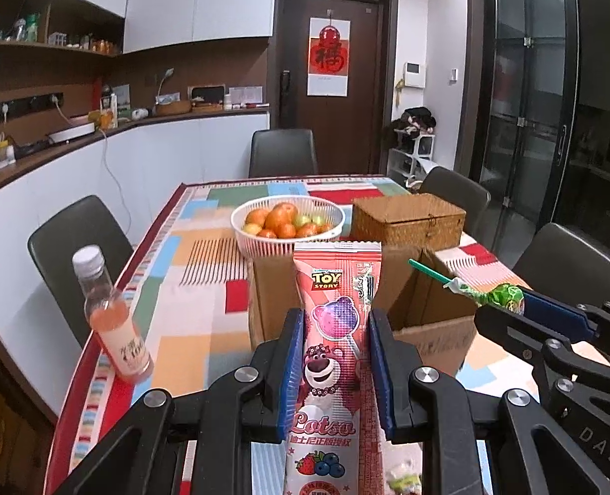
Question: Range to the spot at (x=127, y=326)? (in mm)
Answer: 335 mm

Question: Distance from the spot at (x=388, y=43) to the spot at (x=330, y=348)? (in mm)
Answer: 2554 mm

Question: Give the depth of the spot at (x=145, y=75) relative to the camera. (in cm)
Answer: 178.2 cm

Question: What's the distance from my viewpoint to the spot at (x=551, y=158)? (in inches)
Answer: 45.6 in

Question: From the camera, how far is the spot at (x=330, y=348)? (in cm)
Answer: 11.2 cm

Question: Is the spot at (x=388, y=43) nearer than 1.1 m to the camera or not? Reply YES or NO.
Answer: NO

